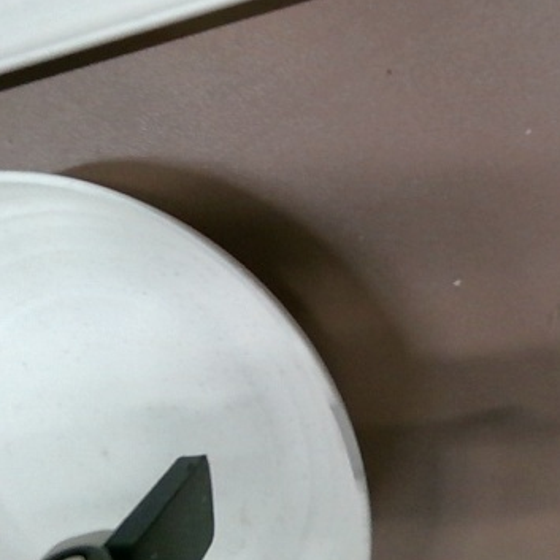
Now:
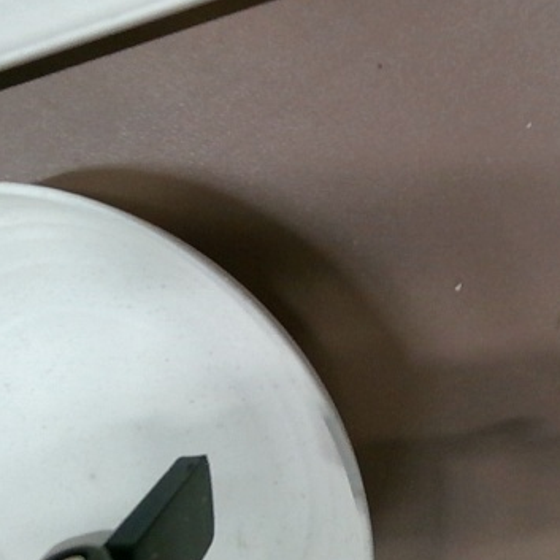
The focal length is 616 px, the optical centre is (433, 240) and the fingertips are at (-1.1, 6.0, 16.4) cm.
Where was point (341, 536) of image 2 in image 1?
[341, 515]
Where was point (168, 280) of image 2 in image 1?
[182, 268]
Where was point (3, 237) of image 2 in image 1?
[26, 223]
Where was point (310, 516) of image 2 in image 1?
[311, 495]
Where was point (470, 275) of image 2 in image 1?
[469, 271]
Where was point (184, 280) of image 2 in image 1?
[198, 268]
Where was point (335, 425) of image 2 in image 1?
[338, 410]
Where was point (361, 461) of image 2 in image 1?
[362, 444]
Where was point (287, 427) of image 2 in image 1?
[292, 410]
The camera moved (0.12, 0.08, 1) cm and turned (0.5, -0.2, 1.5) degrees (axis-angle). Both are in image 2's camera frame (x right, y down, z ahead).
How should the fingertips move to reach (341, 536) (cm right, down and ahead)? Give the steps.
In image 1: (341, 515)
Lens distortion: small, but there's too little parallax to triangulate reliably
Depth by eye ≈ 17.6 cm
Right of the camera = (x - centre x) * depth / focal length = (341 - 433) * 17.6 / 616 = -2.6 cm
Down from the camera = (y - centre y) * depth / focal length = (536 - 240) * 17.6 / 616 = 8.5 cm
Offset = (right, down, depth) - fingertips = (-2.6, 8.5, 17.6) - (-1.1, 6.0, 16.4) = (-1.5, 2.5, 1.2) cm
Between the fingers? no
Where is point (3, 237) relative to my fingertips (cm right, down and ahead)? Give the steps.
In image 1: (26, 223)
Lens distortion: small
With the camera's turn undone = (26, 223) rotated by (-0.5, 0.2, -1.5) degrees = (29, 239)
Disparity in x = 29 - 3 = 26 px
Pixels from centre = 29 - 433 = -404 px
Depth = (focal length * move right - pixels from centre * move ahead) / disparity = (616 * 0.12 - (-404) * 1) / 26 = (73.92 - (-404)) / 26 = 477.92 / 26 = 18.4 cm
Right of the camera ≈ -13.0 cm
Down from the camera ≈ -0.1 cm
Offset = (right, down, depth) - fingertips = (-13.0, -0.1, 18.4) - (-1.1, 6.0, 16.4) = (-11.9, -6.1, 2.0) cm
Between the fingers? no
